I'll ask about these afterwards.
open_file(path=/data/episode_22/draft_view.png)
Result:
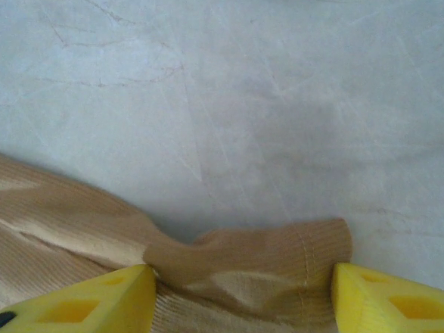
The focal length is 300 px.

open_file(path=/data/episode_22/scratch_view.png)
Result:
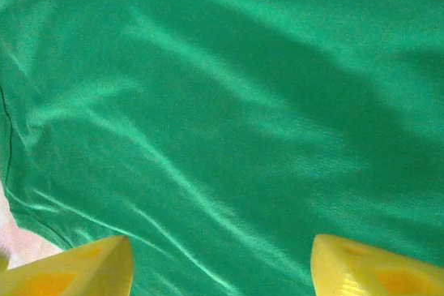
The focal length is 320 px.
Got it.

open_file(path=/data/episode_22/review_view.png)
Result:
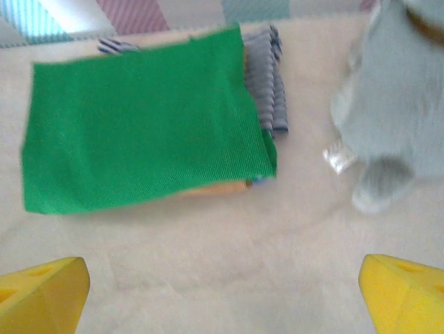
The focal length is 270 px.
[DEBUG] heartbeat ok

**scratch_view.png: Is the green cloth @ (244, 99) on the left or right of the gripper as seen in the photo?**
right

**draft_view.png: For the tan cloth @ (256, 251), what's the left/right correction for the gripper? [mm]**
For the tan cloth @ (256, 251): 5 millimeters right.

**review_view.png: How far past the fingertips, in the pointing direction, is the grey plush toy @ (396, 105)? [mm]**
138 millimeters from the fingertips.

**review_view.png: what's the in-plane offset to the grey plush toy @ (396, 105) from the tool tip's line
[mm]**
Correction is 132 millimeters right and 24 millimeters up.

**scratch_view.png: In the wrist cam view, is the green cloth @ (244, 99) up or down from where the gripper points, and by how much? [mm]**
Move 24 millimeters up.

